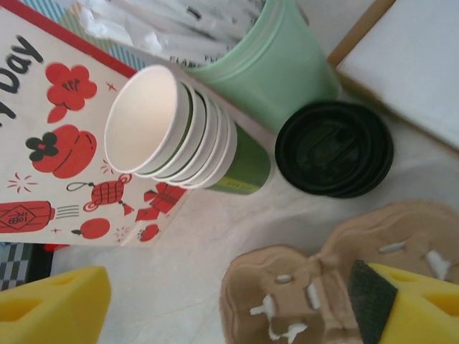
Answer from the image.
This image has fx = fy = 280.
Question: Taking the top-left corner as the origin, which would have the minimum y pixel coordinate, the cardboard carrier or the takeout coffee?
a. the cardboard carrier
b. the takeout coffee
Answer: b

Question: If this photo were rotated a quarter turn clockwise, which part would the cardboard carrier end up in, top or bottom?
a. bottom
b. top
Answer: a

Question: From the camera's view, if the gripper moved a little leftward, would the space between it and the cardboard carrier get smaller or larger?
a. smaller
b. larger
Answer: b

